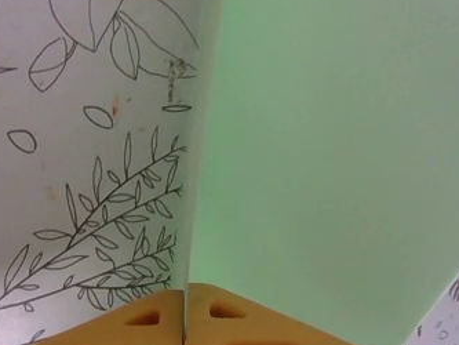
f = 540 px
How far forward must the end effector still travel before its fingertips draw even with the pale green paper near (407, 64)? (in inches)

2.7 in

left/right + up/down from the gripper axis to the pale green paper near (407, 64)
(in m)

right by 0.061 m, then up by 0.020 m

